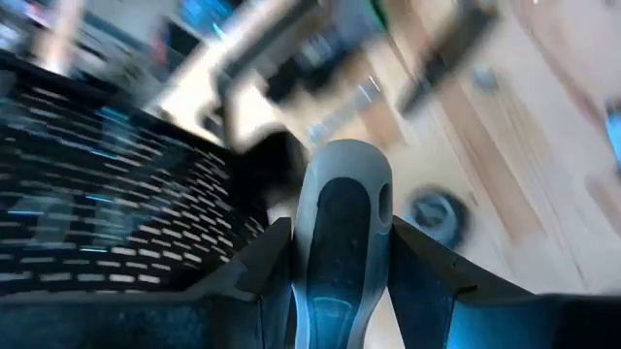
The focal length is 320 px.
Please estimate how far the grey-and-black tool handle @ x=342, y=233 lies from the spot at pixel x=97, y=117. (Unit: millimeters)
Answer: 362
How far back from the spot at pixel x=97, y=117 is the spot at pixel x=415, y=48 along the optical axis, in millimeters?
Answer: 90
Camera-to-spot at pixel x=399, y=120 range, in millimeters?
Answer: 418
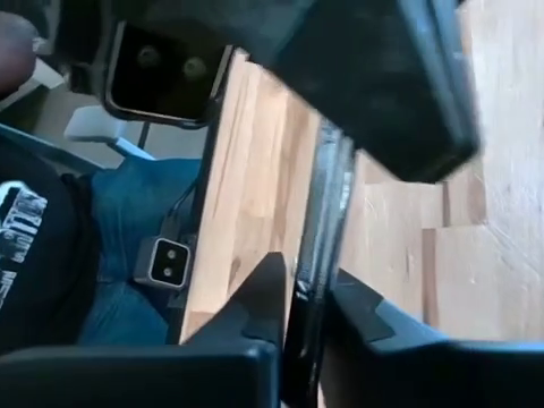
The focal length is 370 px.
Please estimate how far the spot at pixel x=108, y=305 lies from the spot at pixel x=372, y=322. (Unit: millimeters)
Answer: 745
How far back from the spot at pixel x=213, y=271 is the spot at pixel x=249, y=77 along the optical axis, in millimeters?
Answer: 80
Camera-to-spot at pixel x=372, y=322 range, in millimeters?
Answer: 66
